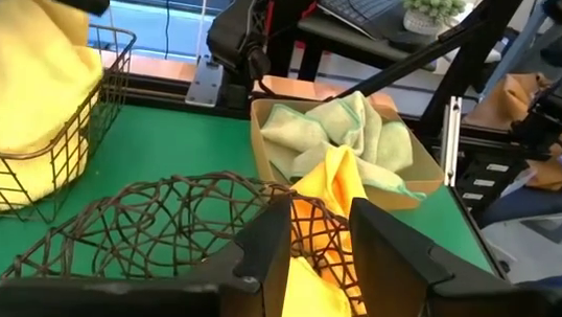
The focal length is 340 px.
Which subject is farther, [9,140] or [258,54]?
[258,54]

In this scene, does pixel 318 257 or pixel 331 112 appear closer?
pixel 318 257

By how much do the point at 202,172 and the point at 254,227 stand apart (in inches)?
16.25

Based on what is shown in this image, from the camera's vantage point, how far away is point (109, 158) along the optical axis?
0.466 m

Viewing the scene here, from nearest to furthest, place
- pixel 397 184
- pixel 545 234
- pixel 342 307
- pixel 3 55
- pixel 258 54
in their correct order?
pixel 342 307 < pixel 3 55 < pixel 397 184 < pixel 258 54 < pixel 545 234

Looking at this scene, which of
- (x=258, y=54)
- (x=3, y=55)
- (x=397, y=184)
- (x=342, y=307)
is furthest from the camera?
(x=258, y=54)

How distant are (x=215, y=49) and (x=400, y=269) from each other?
0.496 meters

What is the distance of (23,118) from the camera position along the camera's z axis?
338mm

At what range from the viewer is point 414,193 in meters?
0.427

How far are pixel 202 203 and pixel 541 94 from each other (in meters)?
0.651

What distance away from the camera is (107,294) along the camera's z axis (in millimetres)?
35

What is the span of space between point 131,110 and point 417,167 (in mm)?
463

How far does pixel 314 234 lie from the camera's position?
1.130 ft

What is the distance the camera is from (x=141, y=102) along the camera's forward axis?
56.7 centimetres

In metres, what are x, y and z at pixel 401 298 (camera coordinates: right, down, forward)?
(0.024, 0.028, 0.068)

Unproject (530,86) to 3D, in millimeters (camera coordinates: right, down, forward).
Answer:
(879, -255, 1182)

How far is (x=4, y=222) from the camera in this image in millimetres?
368

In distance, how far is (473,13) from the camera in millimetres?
492

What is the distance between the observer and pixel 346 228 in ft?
1.067

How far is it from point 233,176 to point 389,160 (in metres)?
0.250

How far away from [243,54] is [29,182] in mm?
315

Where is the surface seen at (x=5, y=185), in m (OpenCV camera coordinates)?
(-0.289, 0.028, 0.350)

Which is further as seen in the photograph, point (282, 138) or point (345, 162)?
point (282, 138)
